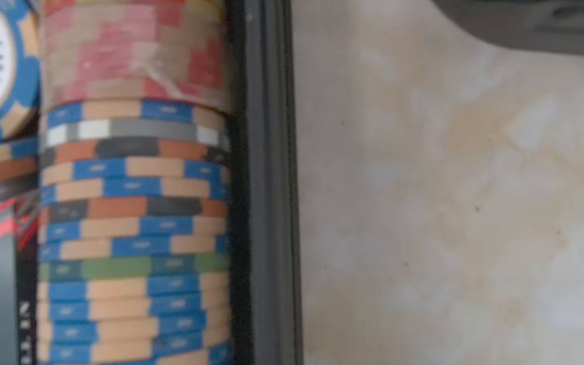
camera to the point at column 208, row 92 distance pls
Roughly is fine.
0.08 metres.

Quick one: how much further out is the point at column 418, row 3 than the point at column 110, row 278? Roughly is fine.
0.03 metres.

Please give distance of the point at column 312, row 274 from the point at column 418, row 3. Roughly is fine.
0.07 metres.

